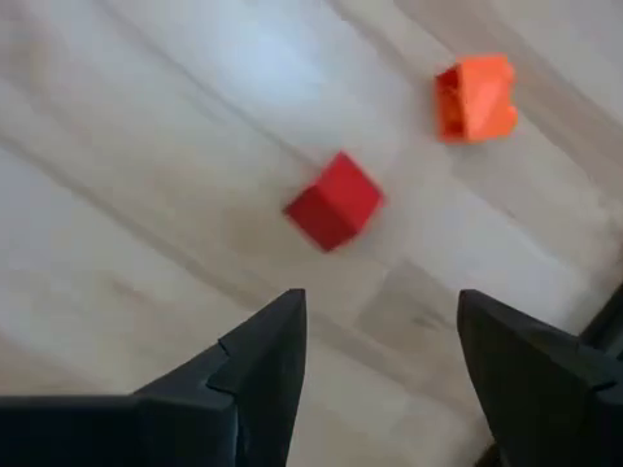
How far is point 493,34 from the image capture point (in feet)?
0.626

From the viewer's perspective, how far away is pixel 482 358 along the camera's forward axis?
0.088 m

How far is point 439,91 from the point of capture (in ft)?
0.637

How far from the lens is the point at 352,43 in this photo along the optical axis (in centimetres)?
19.0

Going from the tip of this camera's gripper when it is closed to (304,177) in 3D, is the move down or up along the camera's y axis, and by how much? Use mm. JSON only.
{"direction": "up", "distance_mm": 45}

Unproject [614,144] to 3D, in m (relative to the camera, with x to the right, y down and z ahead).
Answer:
(0.154, -0.045, 0.200)

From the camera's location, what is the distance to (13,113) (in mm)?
192

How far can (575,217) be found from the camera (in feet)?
0.674

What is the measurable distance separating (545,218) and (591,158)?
0.038 meters

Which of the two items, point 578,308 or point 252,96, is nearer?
point 252,96

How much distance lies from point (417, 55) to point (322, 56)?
0.144ft

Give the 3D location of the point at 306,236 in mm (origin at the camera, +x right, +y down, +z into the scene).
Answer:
(-2, 2, 204)

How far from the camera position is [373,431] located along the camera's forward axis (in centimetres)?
22.1

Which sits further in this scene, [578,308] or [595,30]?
[578,308]

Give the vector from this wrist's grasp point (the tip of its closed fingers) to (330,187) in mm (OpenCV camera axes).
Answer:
(-12, -39, 78)

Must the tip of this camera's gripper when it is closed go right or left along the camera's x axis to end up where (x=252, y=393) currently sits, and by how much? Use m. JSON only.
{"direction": "left", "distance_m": 0.029}

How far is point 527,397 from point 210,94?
0.173 metres

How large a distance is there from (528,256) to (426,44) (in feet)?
0.382

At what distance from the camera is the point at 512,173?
201mm

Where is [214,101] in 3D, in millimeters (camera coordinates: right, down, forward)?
(-43, -59, 193)

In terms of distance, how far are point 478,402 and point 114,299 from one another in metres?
0.193

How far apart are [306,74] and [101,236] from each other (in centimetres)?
11.9

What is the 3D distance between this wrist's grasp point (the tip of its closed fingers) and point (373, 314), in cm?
10.6

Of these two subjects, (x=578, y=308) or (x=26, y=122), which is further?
(x=578, y=308)

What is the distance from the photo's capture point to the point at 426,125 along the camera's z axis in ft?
0.645
